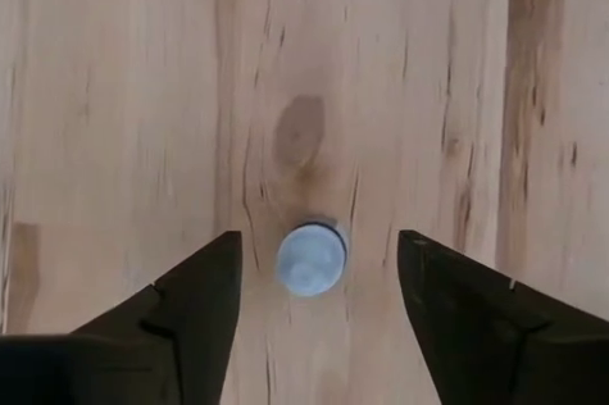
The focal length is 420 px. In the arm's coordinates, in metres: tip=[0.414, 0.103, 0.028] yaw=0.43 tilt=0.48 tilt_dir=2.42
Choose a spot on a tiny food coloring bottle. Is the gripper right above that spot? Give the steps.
Tiny food coloring bottle: pixel (313, 258)
Going straight down, the gripper lands at: (325, 245)
Offset right in the picture ≈ -0.003 m
Offset up in the picture ≈ -0.003 m
Picture right, in the arm's axes = (cos(yaw), sin(yaw)) = (cos(0.43), sin(0.43)) = (0.909, 0.417)
Picture up, in the arm's axes = (-sin(yaw), cos(yaw)) = (-0.417, 0.909)
Move = offset right * picture right + offset up * picture up = -0.003 * (0.909, 0.417) + (-0.003) * (-0.417, 0.909) = (-0.001, -0.004) m
New position = tip + move = (0.414, 0.103) + (-0.001, -0.004) = (0.413, 0.099) m
Distance to move = sqrt((-0.001)^2 + (-0.004)^2) = 0.004 m
Lined up (within 0.02 m)? 0.004 < 0.02, so yes
